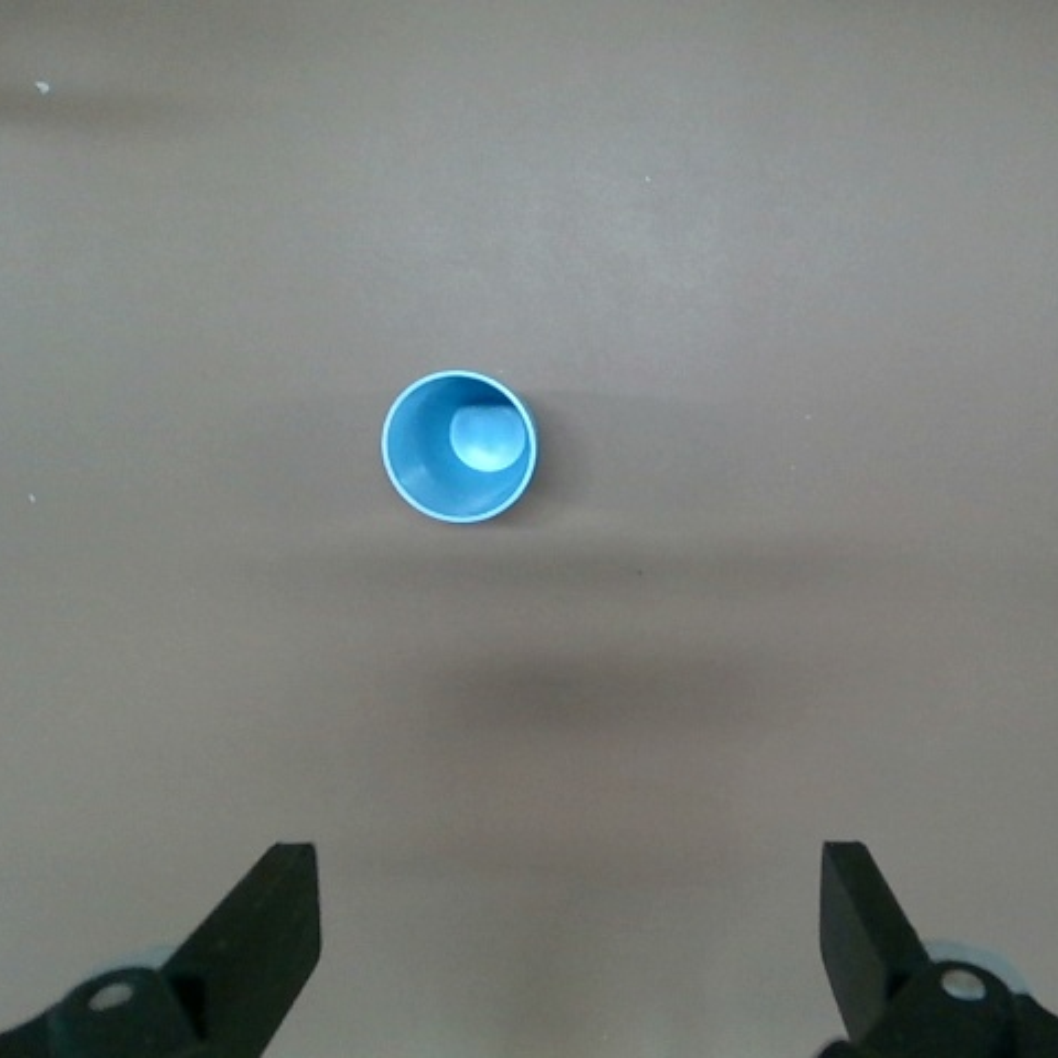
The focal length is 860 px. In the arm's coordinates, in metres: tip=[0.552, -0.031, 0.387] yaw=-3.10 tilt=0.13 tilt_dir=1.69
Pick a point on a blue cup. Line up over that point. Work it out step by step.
Blue cup: at (459, 435)
Going straight down, the gripper lands at: (603, 504)
Gap right in the image ≈ -0.089 m
Gap up in the image ≈ 0.047 m
Image right, in the arm's axes = (cos(yaw), sin(yaw)) = (cos(-3.10), sin(-3.10)) = (-0.999, -0.042)
Image up, in the arm's axes = (-sin(yaw), cos(yaw)) = (0.042, -0.999)
Move = gap right × image right + gap up × image up = -0.089 × (-0.999, -0.042) + 0.047 × (0.042, -0.999) = (0.091, -0.043) m
Target = tip + move = (0.552, -0.031) + (0.091, -0.043) = (0.643, -0.074) m
Distance to move = √(0.091² + (-0.043)²) = 0.101 m
Lined up already (within 0.02 m)? 0.101 ≥ 0.02, so no
